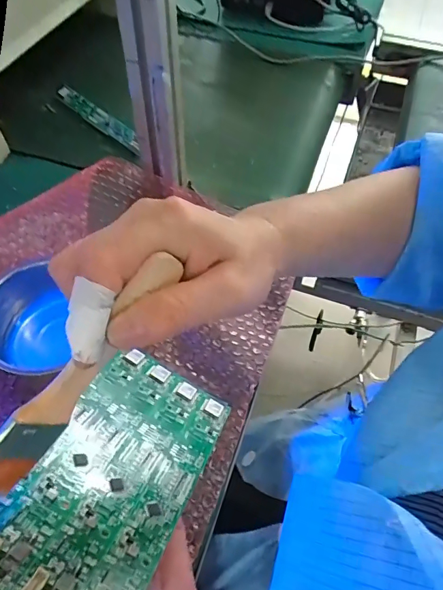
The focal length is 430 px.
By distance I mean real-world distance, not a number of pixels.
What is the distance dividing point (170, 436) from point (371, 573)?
6.18 inches

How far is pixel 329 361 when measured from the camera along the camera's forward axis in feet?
4.178

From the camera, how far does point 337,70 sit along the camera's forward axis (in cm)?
75.5

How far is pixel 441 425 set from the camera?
0.205m

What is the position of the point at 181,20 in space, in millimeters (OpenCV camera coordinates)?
(-72, -496, 778)

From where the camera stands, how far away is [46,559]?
203 millimetres

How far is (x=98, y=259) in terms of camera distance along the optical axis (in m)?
0.169

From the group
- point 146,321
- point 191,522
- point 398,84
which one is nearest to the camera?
point 146,321

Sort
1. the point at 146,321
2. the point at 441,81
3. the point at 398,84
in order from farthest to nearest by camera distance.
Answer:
the point at 398,84 → the point at 441,81 → the point at 146,321

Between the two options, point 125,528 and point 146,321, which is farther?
point 125,528

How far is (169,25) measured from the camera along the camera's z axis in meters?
0.390

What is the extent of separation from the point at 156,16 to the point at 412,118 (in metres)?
0.437

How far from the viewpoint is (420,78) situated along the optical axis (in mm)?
735

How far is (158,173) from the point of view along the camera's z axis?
1.654 feet

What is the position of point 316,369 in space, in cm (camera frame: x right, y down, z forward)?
(28.6, 22.5, 129.3)

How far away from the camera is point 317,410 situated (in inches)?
20.69

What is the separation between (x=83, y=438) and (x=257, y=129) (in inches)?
28.01

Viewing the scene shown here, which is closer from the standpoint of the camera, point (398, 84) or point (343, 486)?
point (343, 486)

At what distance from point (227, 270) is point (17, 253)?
1.221 ft

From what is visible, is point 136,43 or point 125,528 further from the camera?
point 136,43

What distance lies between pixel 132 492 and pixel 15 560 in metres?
0.072

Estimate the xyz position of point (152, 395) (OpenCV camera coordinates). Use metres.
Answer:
(-0.054, 0.078, 0.334)

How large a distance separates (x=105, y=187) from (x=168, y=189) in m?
0.074
